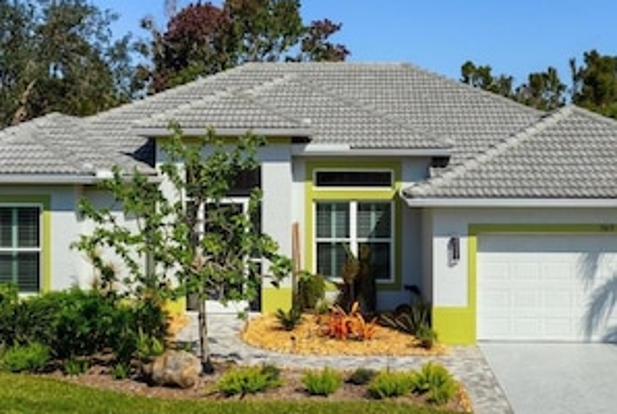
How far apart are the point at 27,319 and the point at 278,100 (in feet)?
28.4

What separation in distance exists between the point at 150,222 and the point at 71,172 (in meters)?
4.21

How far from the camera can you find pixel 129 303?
55.5 ft

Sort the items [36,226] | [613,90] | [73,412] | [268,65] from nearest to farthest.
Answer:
[73,412] → [36,226] → [268,65] → [613,90]

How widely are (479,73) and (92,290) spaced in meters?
36.6

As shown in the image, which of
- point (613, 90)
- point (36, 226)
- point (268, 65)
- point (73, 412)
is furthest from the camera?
point (613, 90)

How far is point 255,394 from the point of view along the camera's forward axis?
11603mm

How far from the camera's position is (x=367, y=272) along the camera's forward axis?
1703 cm

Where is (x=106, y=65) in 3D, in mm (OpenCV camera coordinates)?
(-11030, -7788, 44870)

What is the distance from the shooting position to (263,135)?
16.6m

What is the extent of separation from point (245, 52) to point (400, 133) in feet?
99.3

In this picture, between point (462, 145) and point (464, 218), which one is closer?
point (464, 218)

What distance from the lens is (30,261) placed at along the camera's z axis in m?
16.3

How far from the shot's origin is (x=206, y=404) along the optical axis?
1110 centimetres

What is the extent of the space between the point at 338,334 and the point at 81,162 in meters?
6.22

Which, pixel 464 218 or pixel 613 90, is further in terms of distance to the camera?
pixel 613 90

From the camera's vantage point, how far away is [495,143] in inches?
732

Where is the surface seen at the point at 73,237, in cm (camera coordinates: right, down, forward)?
(-465, 59, 1631)

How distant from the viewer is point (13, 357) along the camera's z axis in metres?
12.9

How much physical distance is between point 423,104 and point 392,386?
11.4 metres

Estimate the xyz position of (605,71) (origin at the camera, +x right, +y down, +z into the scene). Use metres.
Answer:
(15.78, -7.20, 42.26)

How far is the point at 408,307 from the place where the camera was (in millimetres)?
16329
